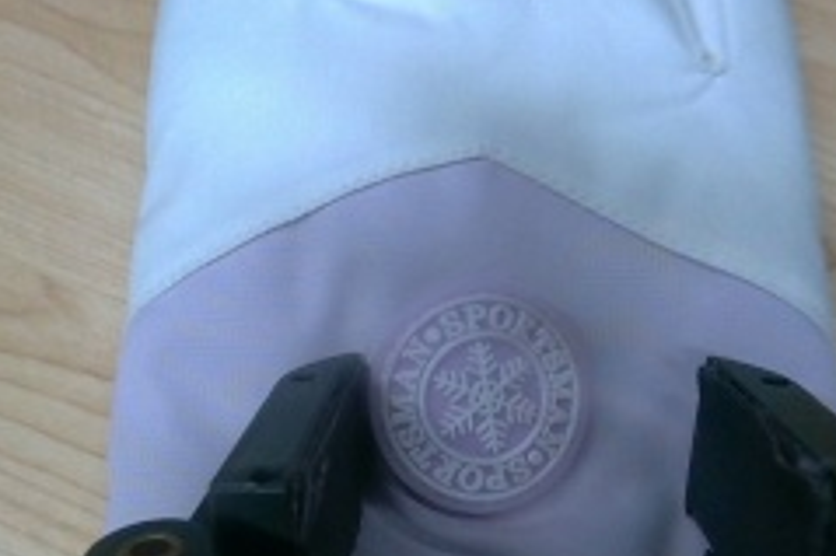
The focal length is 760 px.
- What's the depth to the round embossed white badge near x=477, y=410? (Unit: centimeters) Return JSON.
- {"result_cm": 9.8}
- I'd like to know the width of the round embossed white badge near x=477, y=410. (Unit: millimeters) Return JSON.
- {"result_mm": 26}
